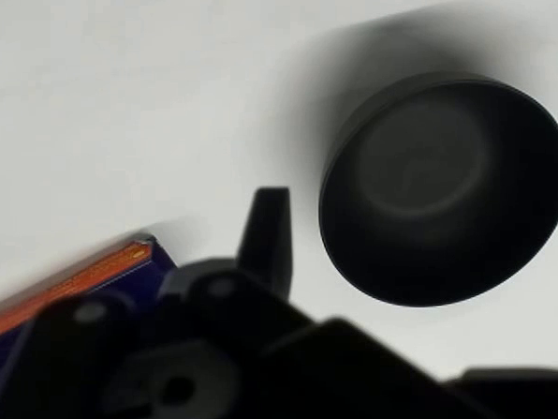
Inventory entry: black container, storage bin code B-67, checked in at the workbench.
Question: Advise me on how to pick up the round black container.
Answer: Grip it by the rim.

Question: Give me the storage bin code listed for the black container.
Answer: The storage bin code listed is B-67.

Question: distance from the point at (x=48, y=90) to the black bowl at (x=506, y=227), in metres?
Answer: about 0.303 m

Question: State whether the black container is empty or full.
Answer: It looks empty.

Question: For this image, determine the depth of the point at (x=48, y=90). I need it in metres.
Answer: about 0.427 m

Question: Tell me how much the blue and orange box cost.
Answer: I can't tell what the box cost from a photo.

